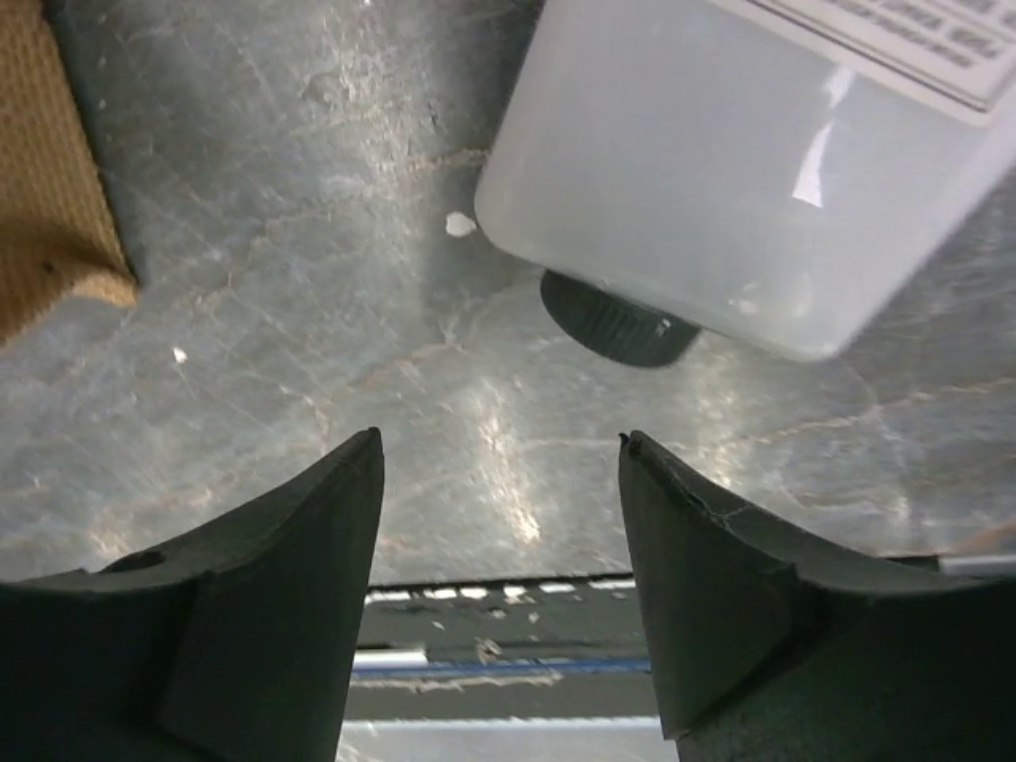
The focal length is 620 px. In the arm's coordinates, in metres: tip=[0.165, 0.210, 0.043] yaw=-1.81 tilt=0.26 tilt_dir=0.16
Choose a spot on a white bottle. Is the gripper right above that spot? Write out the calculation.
White bottle: pixel (746, 167)
Where the gripper would land: (514, 366)
Gap right in the image ≈ 0.039 m
Gap up in the image ≈ 0.073 m
Image right, in the arm's axes = (cos(yaw), sin(yaw)) = (cos(-1.81), sin(-1.81)) = (-0.237, -0.972)
Image up, in the arm's axes = (-sin(yaw), cos(yaw)) = (0.972, -0.237)
Move = gap right × image right + gap up × image up = 0.039 × (-0.237, -0.972) + 0.073 × (0.972, -0.237) = (0.062, -0.055) m
New position = tip + move = (0.165, 0.210) + (0.062, -0.055) = (0.227, 0.155) m
Length of the move = √(0.062² + (-0.055)²) = 0.083 m
Lined up (within 0.02 m)? 0.083 ≥ 0.02, so no
